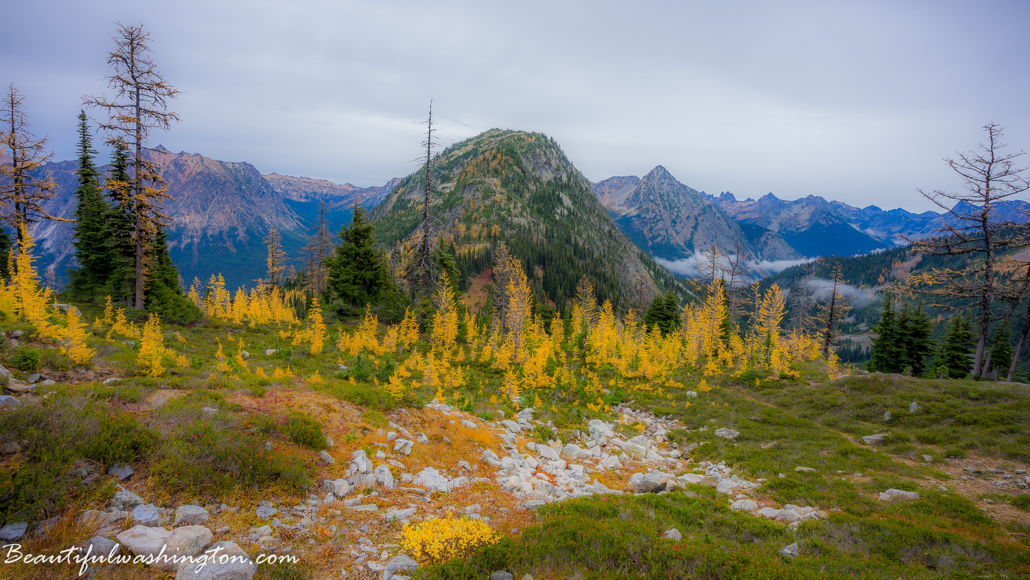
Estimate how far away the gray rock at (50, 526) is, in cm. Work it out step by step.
Edges: (32, 528), (63, 519)
Physical span ≈ 37.5 cm
Span in pixels = sqrt((63 - 32)^2 + (528 - 519)^2) = 32 px
Focal length ≈ 360 px
Distance = focal length * physical span / span in pixels = 360 * 37.5 / 32 = 421.9 cm
